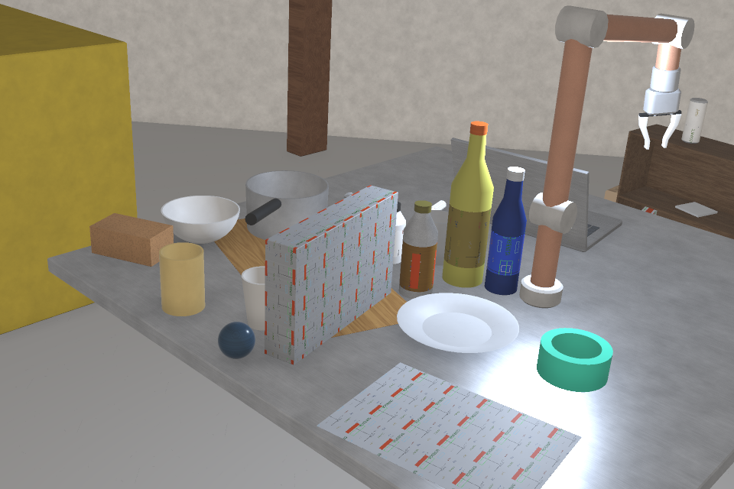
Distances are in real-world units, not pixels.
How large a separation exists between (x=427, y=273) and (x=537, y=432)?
406 mm

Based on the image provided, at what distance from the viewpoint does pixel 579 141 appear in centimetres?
467.3

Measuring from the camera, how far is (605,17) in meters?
1.32

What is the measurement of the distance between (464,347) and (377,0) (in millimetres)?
3419

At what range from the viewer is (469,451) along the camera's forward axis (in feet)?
3.66

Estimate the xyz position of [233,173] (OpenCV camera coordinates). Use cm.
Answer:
(-64.8, -34.7, 410.5)

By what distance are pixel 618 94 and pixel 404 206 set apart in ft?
9.89

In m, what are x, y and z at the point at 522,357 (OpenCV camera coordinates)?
(0.247, 0.179, 1.343)

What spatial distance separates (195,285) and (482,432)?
1.755 feet

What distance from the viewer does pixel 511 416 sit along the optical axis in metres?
1.19

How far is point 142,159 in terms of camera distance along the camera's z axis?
421.8cm

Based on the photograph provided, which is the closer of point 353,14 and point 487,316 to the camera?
point 487,316

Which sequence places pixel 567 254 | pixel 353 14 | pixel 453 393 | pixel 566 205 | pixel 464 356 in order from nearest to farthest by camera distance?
pixel 453 393, pixel 464 356, pixel 566 205, pixel 567 254, pixel 353 14

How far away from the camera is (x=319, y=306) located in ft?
4.28

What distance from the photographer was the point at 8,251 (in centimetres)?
255.4

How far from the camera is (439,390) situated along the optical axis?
4.083 feet
